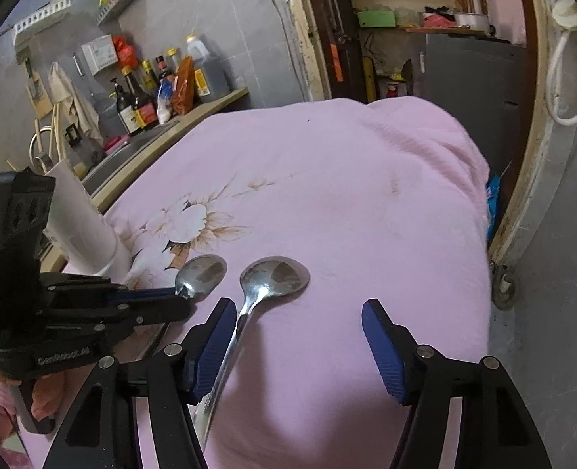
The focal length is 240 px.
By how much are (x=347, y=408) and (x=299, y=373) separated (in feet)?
0.10

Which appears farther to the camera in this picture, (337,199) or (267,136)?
(267,136)

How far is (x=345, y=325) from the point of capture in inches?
4.86

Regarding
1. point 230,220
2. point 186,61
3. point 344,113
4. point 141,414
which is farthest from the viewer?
point 186,61

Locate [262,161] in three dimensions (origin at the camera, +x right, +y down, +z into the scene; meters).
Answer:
(-0.031, -0.085, 0.272)

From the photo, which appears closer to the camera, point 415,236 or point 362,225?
point 415,236

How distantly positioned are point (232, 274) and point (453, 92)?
1069 mm

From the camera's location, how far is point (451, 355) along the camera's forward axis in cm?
9.2

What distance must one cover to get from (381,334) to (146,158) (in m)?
0.55

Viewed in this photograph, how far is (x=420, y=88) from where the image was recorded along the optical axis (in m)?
0.89

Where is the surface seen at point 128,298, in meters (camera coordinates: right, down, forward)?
(-0.110, 0.043, 0.137)

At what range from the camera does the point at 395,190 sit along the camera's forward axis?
182mm

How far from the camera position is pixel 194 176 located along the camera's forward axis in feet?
0.98

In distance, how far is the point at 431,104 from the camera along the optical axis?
0.24 metres

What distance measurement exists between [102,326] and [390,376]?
0.14 metres

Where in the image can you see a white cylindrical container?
[83, 228]

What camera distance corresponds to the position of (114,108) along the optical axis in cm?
71.1

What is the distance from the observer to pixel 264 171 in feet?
0.84
